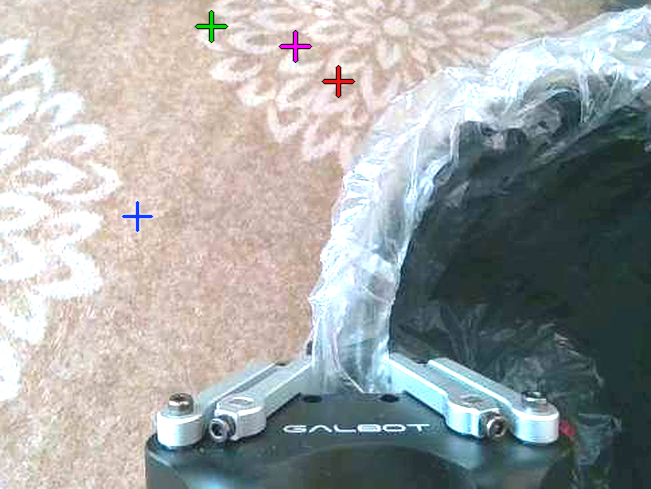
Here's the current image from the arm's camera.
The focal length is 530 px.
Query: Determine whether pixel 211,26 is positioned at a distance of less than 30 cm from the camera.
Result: No
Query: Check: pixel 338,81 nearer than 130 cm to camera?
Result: Yes
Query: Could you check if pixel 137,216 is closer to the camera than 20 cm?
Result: No
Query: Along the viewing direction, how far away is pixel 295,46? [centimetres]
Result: 60
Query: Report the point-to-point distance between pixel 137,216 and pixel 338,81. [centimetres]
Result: 26
